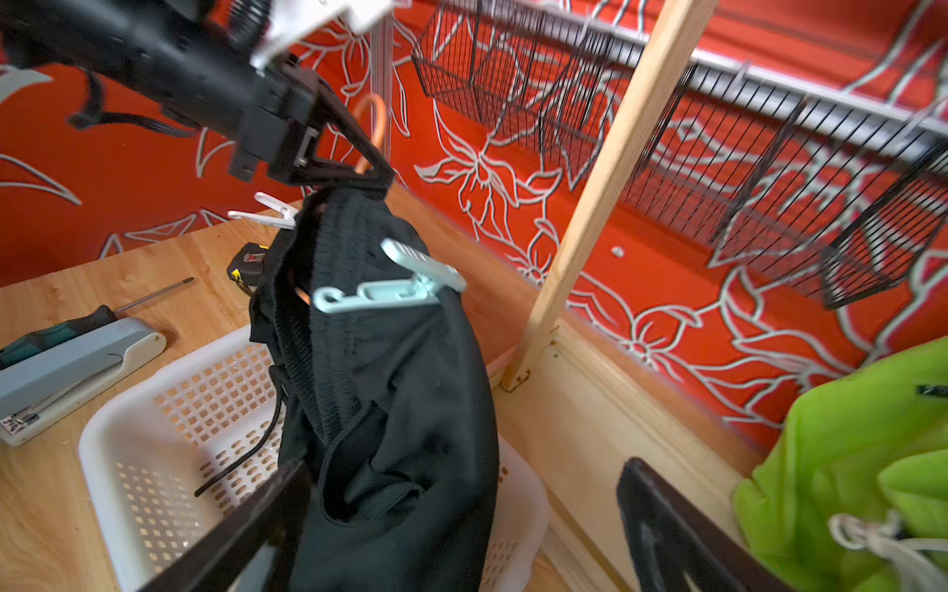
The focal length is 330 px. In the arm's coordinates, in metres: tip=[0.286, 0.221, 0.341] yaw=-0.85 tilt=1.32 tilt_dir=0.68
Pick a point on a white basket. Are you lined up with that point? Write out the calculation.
White basket: at (176, 428)
Where the gripper would land if lowered vertically: below the image
Gap right in the image ≈ -0.263 m
Gap up in the image ≈ 0.127 m
Image right, in the arm's axes = (cos(yaw), sin(yaw)) = (cos(-0.85), sin(-0.85)) = (0.660, -0.751)
Image up, in the arm's axes = (-sin(yaw), cos(yaw)) = (0.751, 0.660)
Move = gap right * image right + gap up * image up = -0.263 * (0.660, -0.751) + 0.127 * (0.751, 0.660) = (-0.078, 0.281) m
Goal = tip + move = (0.286, 0.221) + (-0.078, 0.281) = (0.208, 0.502) m
Length of the move = sqrt((-0.078)^2 + 0.281^2) = 0.292 m
Lined up (within 0.02 m)? 0.292 >= 0.02, so no
